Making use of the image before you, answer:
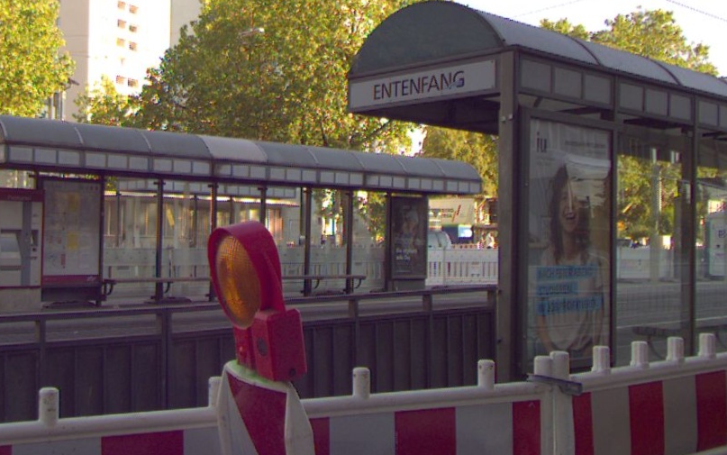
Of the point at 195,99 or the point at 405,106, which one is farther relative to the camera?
the point at 195,99

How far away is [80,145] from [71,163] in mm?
1769

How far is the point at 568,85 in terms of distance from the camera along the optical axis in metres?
7.36

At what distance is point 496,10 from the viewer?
7.29 metres

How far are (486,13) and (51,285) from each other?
34.1 feet

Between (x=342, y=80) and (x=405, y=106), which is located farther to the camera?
(x=405, y=106)

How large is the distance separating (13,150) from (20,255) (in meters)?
1.97

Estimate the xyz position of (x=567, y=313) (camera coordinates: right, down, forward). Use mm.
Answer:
(1529, 633, 7312)

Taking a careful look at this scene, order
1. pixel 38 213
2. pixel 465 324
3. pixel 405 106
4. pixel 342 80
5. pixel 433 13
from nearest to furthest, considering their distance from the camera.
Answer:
pixel 465 324 → pixel 433 13 → pixel 342 80 → pixel 405 106 → pixel 38 213

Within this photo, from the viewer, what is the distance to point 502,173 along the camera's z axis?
263 inches

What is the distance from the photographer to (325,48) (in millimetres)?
43162

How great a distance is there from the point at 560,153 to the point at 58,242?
10.2m

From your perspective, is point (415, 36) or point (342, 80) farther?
point (342, 80)

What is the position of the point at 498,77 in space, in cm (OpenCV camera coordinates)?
(95, -105, 675)

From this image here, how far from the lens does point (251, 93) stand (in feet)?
161

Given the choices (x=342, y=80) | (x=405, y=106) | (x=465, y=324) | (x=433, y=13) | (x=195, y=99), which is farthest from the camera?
(x=195, y=99)

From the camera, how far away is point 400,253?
71.1ft

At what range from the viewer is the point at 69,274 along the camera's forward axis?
49.2 feet

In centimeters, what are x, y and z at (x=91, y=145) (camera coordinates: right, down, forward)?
(-431, -125, 1364)

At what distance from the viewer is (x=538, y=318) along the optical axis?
703cm

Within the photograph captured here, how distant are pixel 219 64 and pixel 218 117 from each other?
533 centimetres

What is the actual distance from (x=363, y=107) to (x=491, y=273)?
1.99 meters

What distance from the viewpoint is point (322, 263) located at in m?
20.3
